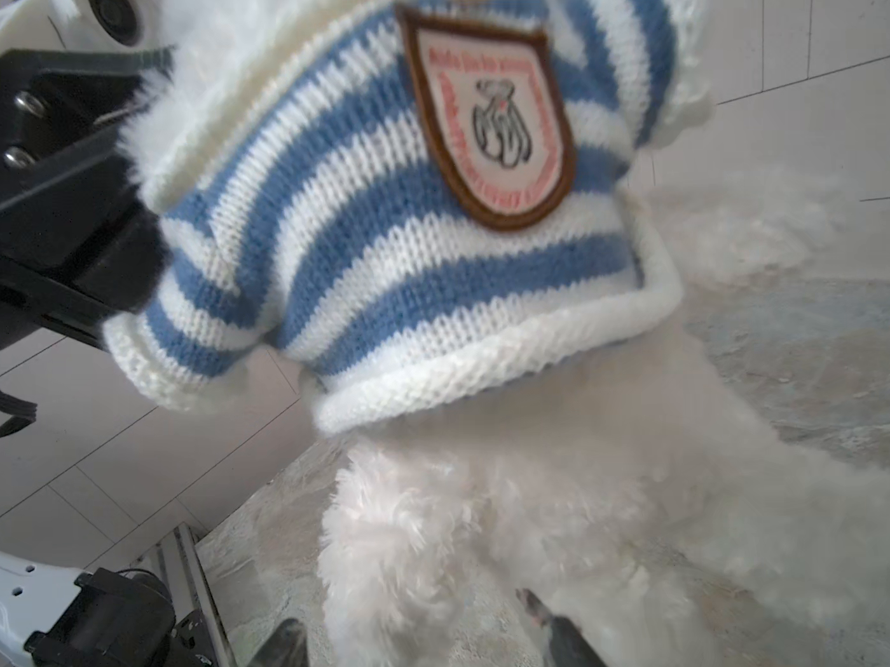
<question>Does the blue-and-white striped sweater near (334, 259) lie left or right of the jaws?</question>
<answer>Left, that's it.</answer>
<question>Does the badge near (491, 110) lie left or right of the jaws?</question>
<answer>Right, that's it.</answer>
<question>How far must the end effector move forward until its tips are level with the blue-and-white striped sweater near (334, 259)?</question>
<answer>Still 3.0 centimeters.</answer>
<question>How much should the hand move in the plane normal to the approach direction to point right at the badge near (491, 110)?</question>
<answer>Go 1.7 centimeters right and 9.7 centimeters up.</answer>
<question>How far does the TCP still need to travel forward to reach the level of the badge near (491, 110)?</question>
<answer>I'd say 4.0 centimeters.</answer>
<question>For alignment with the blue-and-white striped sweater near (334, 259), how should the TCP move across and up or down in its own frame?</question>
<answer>Move 1.6 centimeters left and 7.2 centimeters up.</answer>
